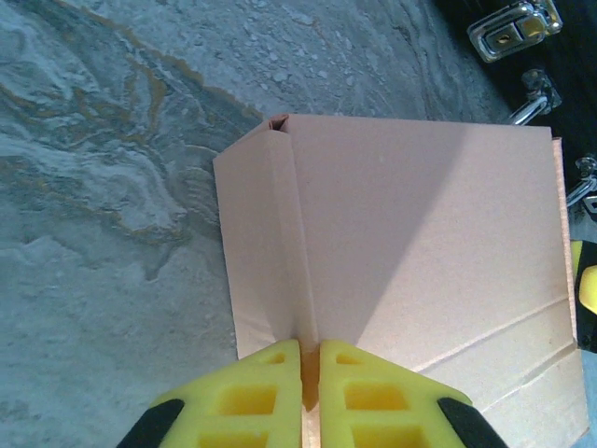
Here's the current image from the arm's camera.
The estimated depth of the box at (420, 233) from the camera is 11.5 cm.
The spot at (436, 181) has a depth from the camera of 11.9 cm.
Along the optical axis, the spot at (482, 166) lies beyond the spot at (144, 15) by 2.4 cm.
Of the two, the spot at (496, 155) and the spot at (247, 332), the farther is the spot at (496, 155).
From where the picture was taken, the spot at (92, 174) is about 10.0 cm away.
The box at (420, 233) and the spot at (496, 155) are 5.4 cm apart.
From the spot at (92, 174) to the spot at (436, 181) it is 10.3 cm.
